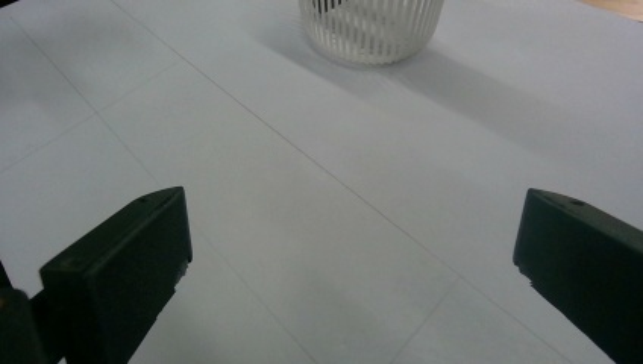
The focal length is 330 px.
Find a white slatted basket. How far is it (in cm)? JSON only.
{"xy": [372, 32], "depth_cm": 25.7}
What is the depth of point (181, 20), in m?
0.350
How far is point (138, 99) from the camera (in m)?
0.294
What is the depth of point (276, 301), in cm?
19.7
